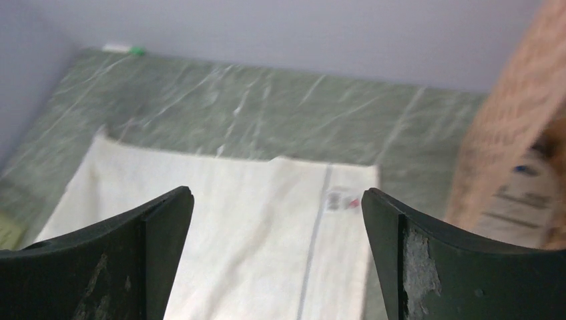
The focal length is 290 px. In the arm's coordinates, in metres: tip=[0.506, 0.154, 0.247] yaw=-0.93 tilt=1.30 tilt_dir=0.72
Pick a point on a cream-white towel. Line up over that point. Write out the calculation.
Cream-white towel: at (275, 256)
Where the gripper would land: (339, 249)
Gap right in the image ~ -0.083 m
Gap up in the image ~ -0.007 m
Image right, in the arm's axes = (cos(yaw), sin(yaw)) = (cos(-0.93), sin(-0.93)) = (0.598, -0.802)
Image up, in the arm's axes = (-sin(yaw), cos(yaw)) = (0.802, 0.598)
Move = gap right * image right + gap up * image up = -0.083 * (0.598, -0.802) + (-0.007) * (0.802, 0.598) = (-0.055, 0.062) m
Goal = tip + move = (0.506, 0.154) + (-0.055, 0.062) = (0.451, 0.216) m
Distance to move = sqrt((-0.055)**2 + 0.062**2) = 0.083 m
Lined up before moving (within 0.02 m)? 0.083 >= 0.02, so no
